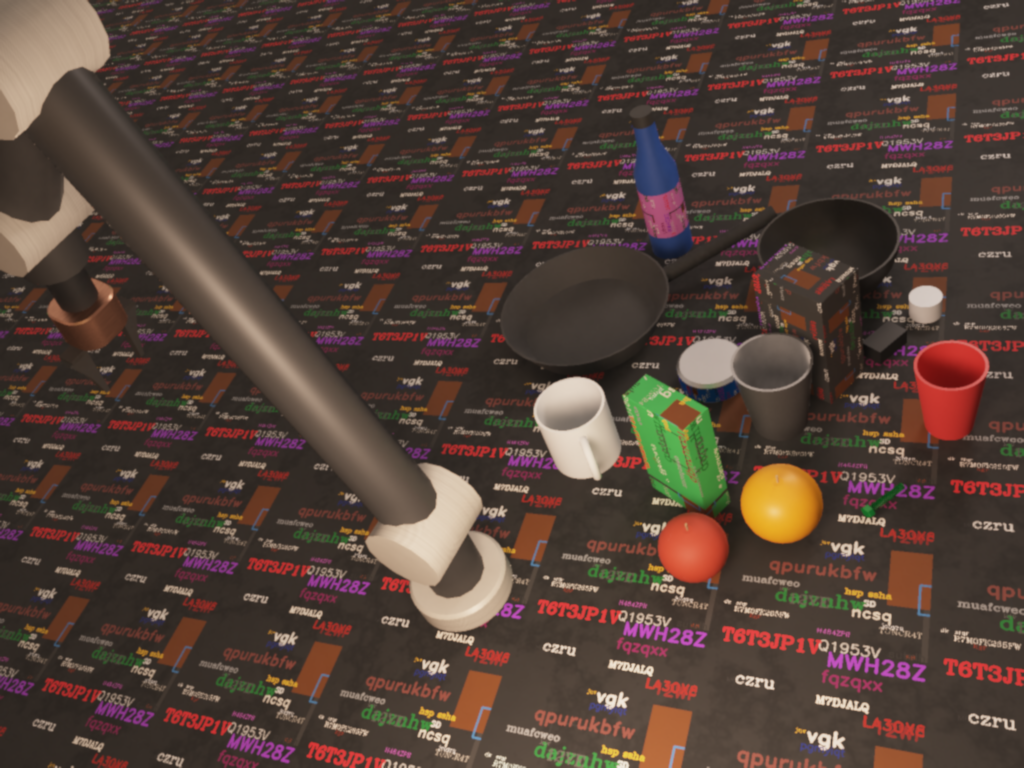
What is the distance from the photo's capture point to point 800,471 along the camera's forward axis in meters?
0.982

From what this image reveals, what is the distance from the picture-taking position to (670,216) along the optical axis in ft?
4.336

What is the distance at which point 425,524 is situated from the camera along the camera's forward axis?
957 millimetres

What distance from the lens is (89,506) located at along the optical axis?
1397 mm

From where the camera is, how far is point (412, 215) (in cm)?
166.6

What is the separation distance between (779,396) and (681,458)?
13.6 cm

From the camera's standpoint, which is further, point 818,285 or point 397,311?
point 397,311

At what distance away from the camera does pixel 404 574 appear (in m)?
1.007

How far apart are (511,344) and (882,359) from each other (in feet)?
1.558

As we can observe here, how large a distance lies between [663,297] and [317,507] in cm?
54.4

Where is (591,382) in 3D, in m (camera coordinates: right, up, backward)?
(0.096, 0.002, -1.130)

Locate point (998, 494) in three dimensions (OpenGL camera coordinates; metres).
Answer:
(0.503, -0.114, -0.971)

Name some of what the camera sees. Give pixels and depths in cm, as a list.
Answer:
- mug [584,441]: 108.5 cm
- cup [950,371]: 102.5 cm

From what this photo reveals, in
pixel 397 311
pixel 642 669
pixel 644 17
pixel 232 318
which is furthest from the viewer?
pixel 644 17

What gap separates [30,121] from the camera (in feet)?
2.201

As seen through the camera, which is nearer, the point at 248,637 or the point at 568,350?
the point at 248,637

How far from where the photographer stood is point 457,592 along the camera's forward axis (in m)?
1.038

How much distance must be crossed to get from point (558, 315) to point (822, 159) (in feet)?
1.556
